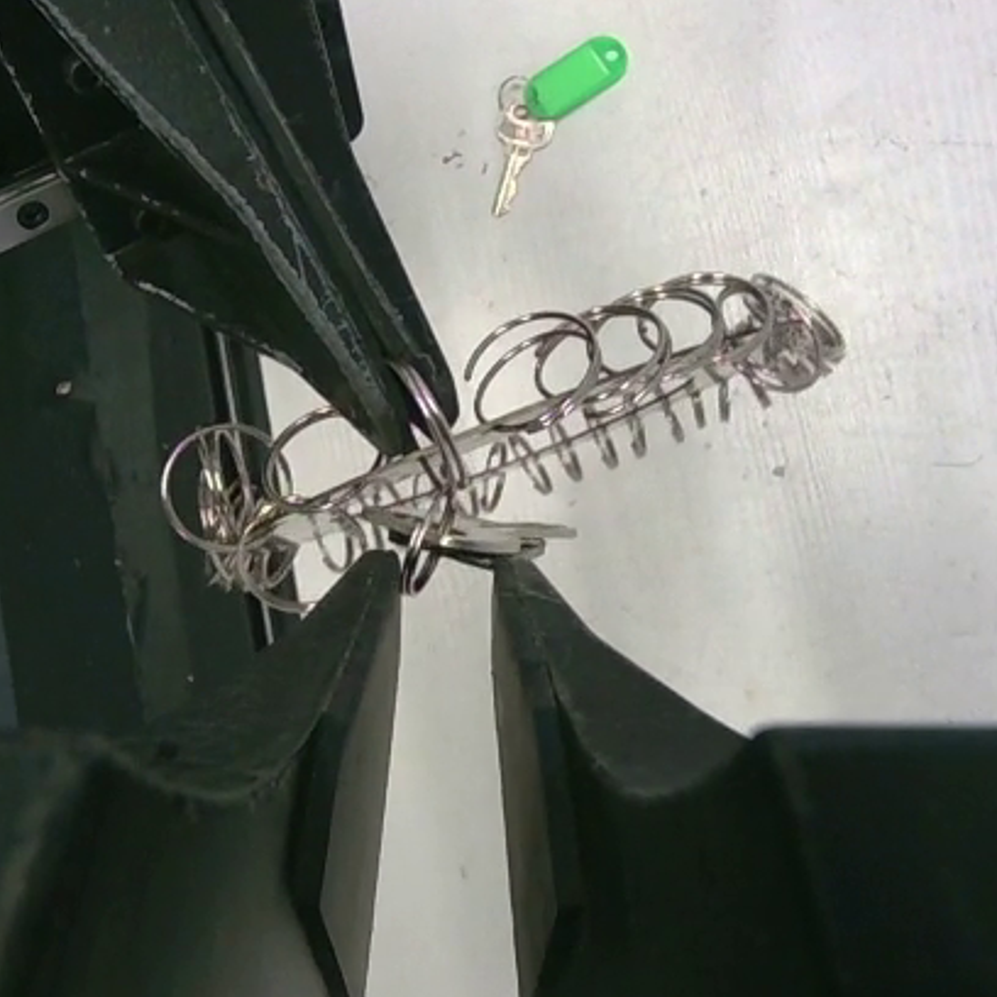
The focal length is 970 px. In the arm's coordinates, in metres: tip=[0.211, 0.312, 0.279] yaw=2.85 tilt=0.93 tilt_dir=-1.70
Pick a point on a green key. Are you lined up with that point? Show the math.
Green key: at (580, 76)
Where the gripper would land if it went straight down: (592, 523)
Offset right in the image ≈ -0.005 m
Offset up in the image ≈ 0.196 m
Image right, in the arm's axes = (cos(yaw), sin(yaw)) = (cos(2.85), sin(2.85)) = (-0.958, 0.287)
Image up, in the arm's axes = (-sin(yaw), cos(yaw)) = (-0.287, -0.958)
Move = offset right × image right + offset up × image up = -0.005 × (-0.958, 0.287) + 0.196 × (-0.287, -0.958) = (-0.051, -0.189) m
New position = tip + move = (0.211, 0.312) + (-0.051, -0.189) = (0.160, 0.123) m
Length of the move = √((-0.051)² + (-0.189)²) = 0.196 m
Lined up (within 0.02 m)? 0.196 ≥ 0.02, so no
